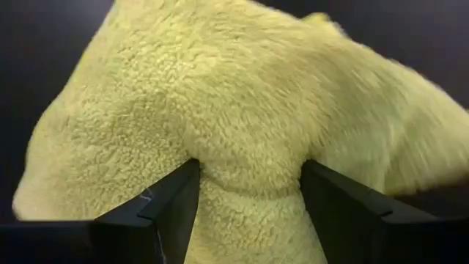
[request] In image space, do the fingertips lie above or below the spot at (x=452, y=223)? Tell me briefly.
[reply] The fingertips appear above the spot at (x=452, y=223) in the picture.
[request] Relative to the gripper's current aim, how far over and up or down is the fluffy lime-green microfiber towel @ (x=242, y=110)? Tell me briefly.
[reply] Roughly 0.7 centimeters left and 2.8 centimeters up.
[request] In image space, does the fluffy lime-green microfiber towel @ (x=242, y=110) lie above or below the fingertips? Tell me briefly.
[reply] In the frame, the fluffy lime-green microfiber towel @ (x=242, y=110) is above the fingertips.
